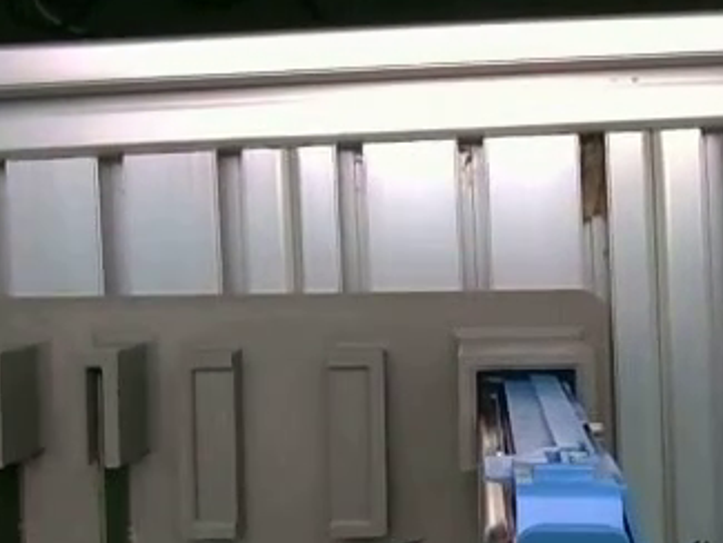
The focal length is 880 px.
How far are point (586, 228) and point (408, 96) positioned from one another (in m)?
0.073

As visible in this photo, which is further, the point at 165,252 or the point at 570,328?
the point at 165,252

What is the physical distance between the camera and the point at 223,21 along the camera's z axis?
1.147 meters

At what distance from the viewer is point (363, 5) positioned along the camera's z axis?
3.664 feet

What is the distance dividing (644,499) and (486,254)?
3.80 inches

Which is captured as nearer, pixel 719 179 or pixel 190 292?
pixel 719 179

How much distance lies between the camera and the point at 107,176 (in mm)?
305

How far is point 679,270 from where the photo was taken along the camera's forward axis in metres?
0.279

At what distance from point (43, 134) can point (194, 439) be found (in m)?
0.113

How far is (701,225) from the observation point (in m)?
0.277

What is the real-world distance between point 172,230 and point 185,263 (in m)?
0.012

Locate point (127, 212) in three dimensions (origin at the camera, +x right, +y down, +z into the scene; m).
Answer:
(-0.076, -0.020, 0.303)

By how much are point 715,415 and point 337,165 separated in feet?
0.491

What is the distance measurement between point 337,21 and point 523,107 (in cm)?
88.5

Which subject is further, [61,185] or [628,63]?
[61,185]

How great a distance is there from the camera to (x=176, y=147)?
300mm

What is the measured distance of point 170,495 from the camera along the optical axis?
296 mm

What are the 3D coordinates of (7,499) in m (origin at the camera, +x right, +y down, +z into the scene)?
(-0.111, 0.072, 0.299)

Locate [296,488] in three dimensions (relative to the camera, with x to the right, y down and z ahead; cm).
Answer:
(-2.0, 6.9, 28.9)

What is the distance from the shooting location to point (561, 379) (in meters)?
0.247

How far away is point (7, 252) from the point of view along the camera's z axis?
1.016 feet
